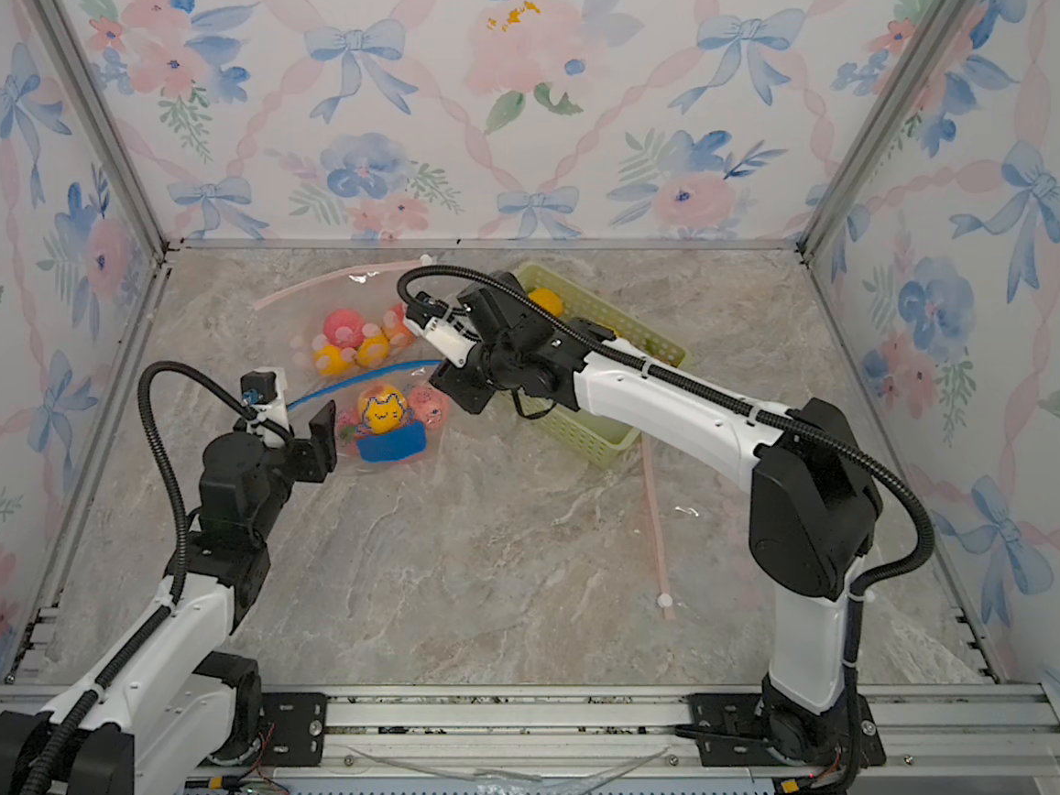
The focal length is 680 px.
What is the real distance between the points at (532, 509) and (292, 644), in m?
0.343
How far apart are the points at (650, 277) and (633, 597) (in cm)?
54.5
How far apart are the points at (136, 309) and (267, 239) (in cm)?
25.6
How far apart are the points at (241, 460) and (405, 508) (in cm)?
32.8
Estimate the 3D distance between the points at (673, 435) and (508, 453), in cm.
43.0
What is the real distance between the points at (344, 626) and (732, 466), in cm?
52.3
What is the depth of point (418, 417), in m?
0.913
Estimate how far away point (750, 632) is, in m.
0.825
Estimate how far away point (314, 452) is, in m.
0.754
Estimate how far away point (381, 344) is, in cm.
101.0
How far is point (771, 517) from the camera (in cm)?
50.1
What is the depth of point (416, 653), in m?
0.809
